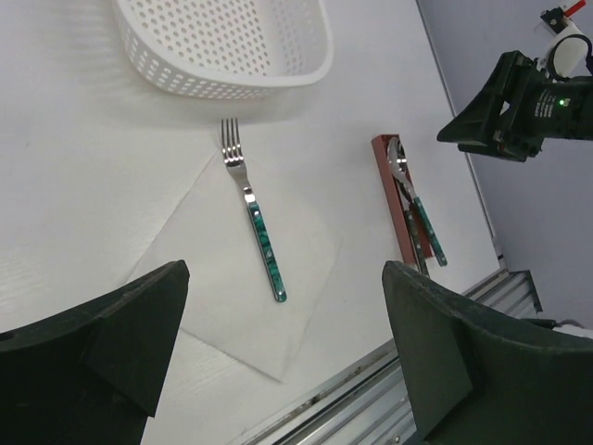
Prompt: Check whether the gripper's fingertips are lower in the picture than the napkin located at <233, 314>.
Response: No

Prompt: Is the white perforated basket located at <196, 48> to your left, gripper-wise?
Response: Yes

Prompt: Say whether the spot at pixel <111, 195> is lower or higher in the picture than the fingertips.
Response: Higher

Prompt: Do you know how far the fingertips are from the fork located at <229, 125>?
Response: 31.4 cm

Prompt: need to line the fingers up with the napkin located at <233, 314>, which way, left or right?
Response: Left

